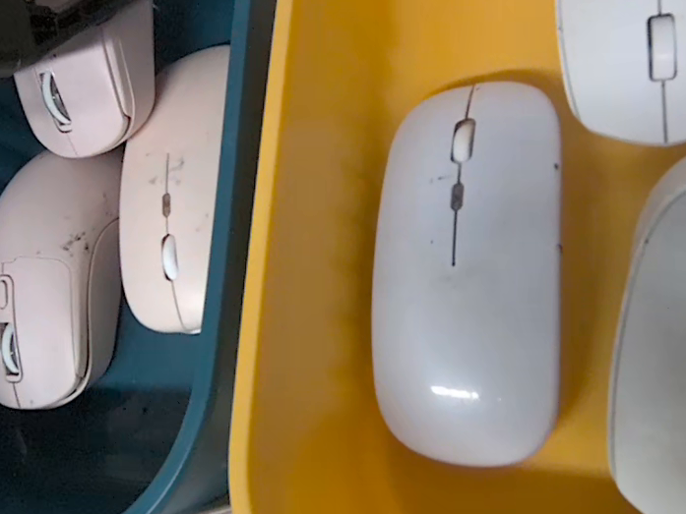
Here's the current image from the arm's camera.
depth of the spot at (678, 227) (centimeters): 16.5
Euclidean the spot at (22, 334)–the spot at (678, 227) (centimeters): 22.3
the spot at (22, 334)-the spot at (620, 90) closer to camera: spot at (620, 90)
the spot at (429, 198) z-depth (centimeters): 20.0
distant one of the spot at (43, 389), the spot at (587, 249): spot at (43, 389)
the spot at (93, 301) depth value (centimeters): 25.4
